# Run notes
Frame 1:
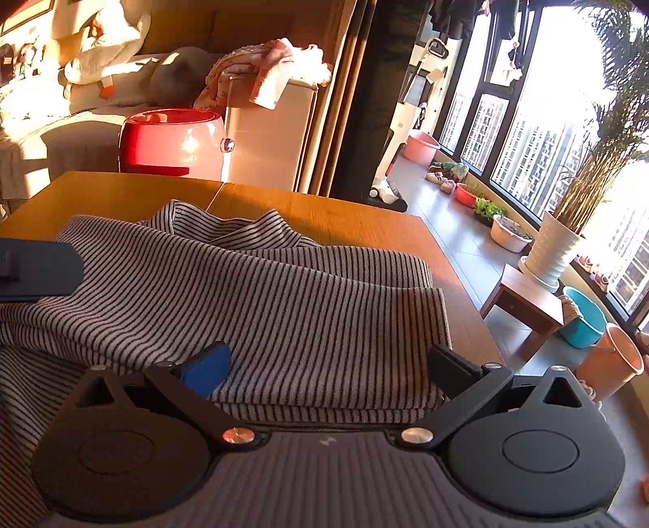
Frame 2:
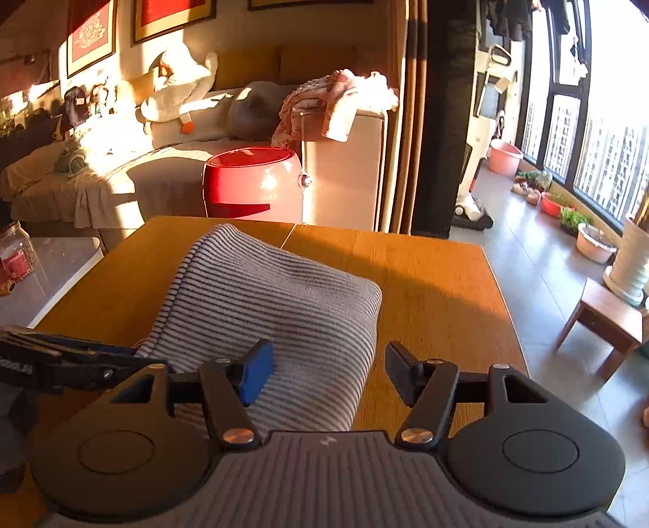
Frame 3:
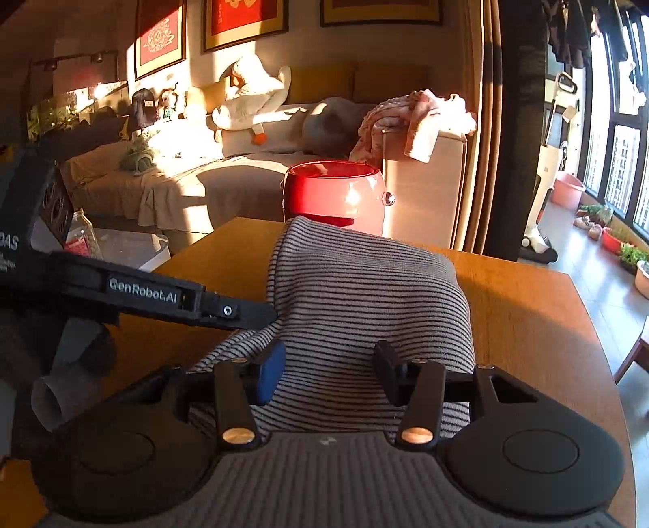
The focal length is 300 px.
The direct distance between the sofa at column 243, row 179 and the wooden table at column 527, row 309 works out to 1042mm.
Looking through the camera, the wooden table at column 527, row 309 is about 276mm away.
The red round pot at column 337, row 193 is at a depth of 627mm.
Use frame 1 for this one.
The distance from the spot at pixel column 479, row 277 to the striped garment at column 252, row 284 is 1552mm.
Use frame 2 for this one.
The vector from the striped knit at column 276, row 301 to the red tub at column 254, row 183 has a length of 518mm.
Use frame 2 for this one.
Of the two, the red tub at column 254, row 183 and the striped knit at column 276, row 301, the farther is the red tub.
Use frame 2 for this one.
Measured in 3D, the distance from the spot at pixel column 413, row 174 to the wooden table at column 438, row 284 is 824mm.
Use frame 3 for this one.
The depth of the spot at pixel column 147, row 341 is 243mm.
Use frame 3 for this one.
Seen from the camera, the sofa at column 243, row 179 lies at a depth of 1075mm.
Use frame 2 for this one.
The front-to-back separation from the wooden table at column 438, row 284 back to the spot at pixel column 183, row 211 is 687mm.
